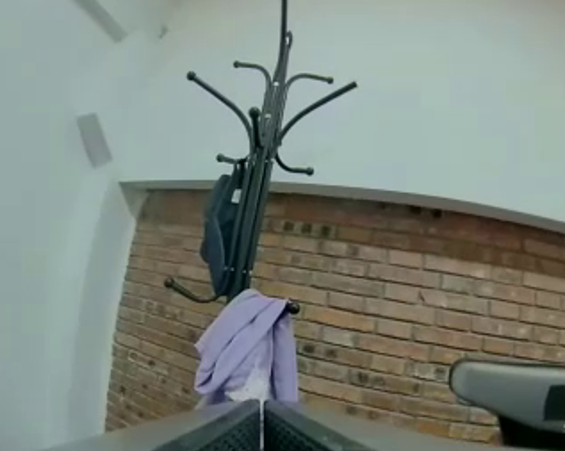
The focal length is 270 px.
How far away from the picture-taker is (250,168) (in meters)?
0.56

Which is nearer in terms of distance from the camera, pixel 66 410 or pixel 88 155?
pixel 66 410

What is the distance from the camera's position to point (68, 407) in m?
0.73

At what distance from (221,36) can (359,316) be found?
4.392ft

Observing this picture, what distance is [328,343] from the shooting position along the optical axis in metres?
0.81

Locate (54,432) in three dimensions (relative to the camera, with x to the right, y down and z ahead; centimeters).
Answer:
(-95.1, 83.6, 67.6)

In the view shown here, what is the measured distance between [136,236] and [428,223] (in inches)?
46.40

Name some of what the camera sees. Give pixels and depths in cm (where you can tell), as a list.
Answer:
- rack [264,131]
- garment [248,346]: 38.4 cm

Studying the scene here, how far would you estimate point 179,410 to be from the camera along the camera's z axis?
0.83 metres

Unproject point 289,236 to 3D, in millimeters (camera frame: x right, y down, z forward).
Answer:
(26, 37, 955)

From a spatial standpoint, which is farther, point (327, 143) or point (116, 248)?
point (116, 248)

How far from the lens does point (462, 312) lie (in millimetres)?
751

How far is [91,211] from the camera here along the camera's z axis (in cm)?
96.5

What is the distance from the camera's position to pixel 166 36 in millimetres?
1285

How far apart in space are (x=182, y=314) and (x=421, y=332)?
85.1 centimetres

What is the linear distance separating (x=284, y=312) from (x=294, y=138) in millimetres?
637

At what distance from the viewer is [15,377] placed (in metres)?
0.62
